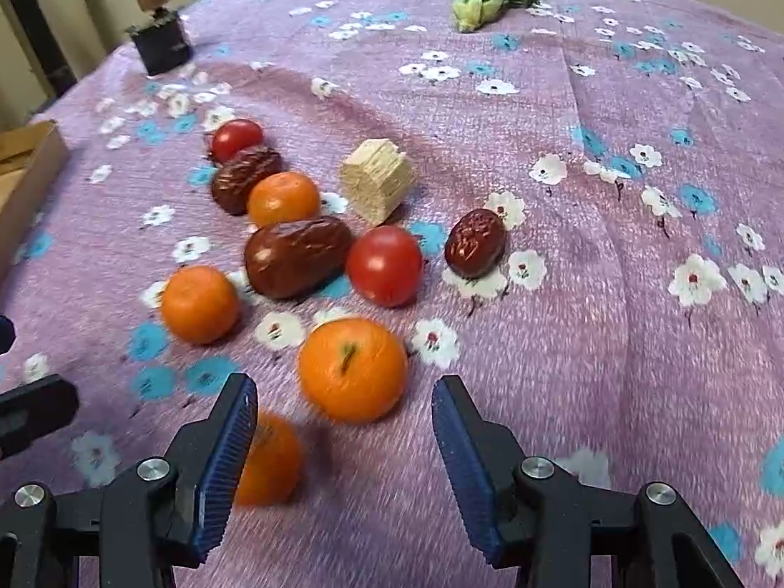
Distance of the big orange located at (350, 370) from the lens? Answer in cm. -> ~13.3cm
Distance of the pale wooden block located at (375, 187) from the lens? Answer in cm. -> ~18.8cm
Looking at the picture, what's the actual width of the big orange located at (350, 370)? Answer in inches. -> ~1.4in
